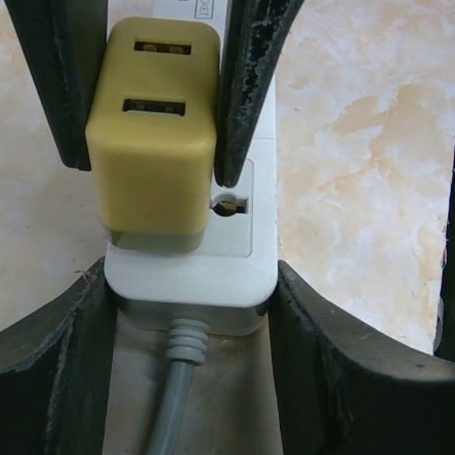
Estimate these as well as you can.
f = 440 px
is a 0.97 centimetres opening between the fingers wide enough for the mustard-yellow USB plug seen at (151,129)?
(a) Yes
(b) No
(b)
Does the mustard-yellow USB plug seen at (151,129) have to move left or right to be centred horizontally in the picture?
(a) left
(b) right
(b)
Along the camera's axes, how far is it from the white power strip seen at (211,285) to the mustard-yellow USB plug seen at (151,129) in each of left/right, up/down and forward/back?
(a) 1.3 centimetres left, 3.5 centimetres down, 3.6 centimetres back
(b) 1.3 centimetres left, 3.5 centimetres up, 3.6 centimetres back
(b)
